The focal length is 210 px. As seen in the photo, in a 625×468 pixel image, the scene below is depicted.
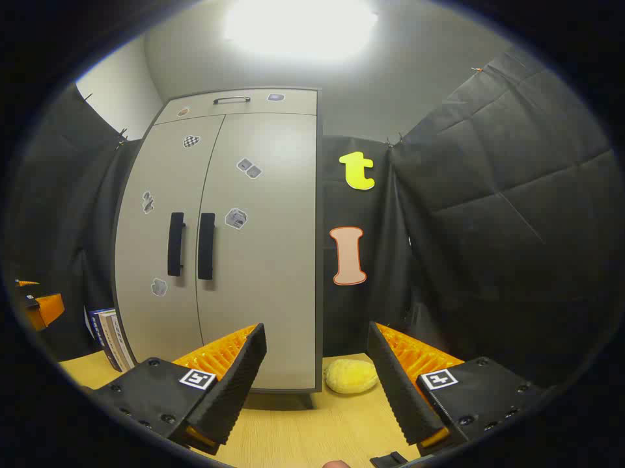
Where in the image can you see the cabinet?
(225, 247)

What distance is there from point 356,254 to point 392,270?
208 millimetres

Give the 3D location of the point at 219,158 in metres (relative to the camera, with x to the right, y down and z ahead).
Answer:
(-0.220, -0.203, 0.434)

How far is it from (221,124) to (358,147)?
957 millimetres

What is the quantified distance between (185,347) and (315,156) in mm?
599

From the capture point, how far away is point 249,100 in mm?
487

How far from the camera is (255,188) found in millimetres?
429

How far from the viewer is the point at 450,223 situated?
0.593 m

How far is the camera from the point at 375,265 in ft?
3.389

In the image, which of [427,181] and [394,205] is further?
[394,205]

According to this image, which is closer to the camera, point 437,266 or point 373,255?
point 437,266

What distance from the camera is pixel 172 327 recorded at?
35.8 cm

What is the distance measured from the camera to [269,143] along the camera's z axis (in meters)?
0.455

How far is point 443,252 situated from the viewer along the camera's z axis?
631 mm

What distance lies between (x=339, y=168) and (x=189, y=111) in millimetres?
878

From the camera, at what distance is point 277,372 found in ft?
1.205

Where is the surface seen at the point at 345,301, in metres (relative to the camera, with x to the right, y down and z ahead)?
(0.163, 0.382, 0.989)

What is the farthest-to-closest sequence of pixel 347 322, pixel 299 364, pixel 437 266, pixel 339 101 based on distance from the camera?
1. pixel 339 101
2. pixel 347 322
3. pixel 437 266
4. pixel 299 364

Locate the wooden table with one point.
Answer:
[291, 429]
